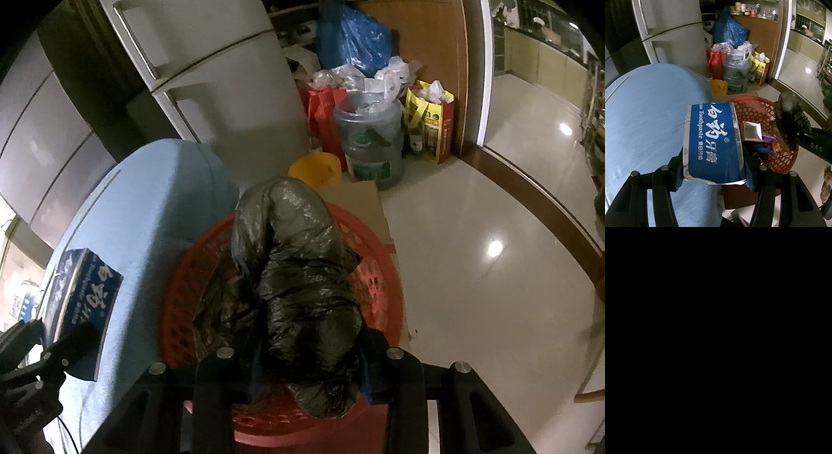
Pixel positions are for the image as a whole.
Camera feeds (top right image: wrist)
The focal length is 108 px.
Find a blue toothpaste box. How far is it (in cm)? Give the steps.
Pixel: (713, 139)
Opposite edges: (683, 144), (741, 143)
Span in the image = √((741 - 683)² + (144 - 143)²) = 58 px
Physical span ≈ 5.4 cm
Distance from the camera = focal length · physical span / span in the image = 108 · 5.4 / 58 = 10.1 cm
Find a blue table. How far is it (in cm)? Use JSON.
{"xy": [634, 113], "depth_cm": 23.7}
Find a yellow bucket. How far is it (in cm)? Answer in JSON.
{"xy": [717, 86], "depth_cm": 91.5}
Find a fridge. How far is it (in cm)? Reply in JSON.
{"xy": [670, 35], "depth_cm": 55.5}
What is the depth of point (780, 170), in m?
0.20
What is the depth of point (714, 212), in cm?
12.4
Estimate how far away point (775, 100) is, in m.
1.01
